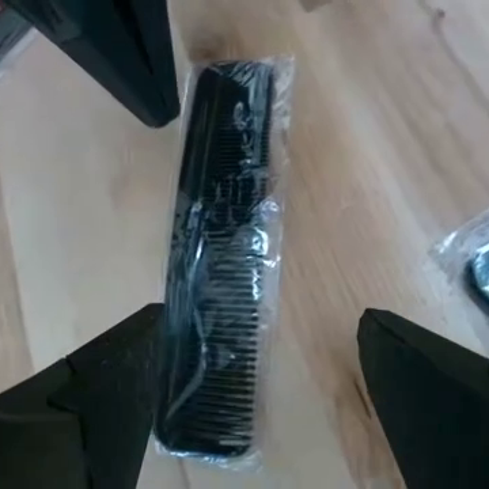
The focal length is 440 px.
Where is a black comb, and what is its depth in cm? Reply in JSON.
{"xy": [203, 425], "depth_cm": 12.7}
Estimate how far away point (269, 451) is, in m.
0.121
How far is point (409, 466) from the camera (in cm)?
8.3
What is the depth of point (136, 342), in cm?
8.2
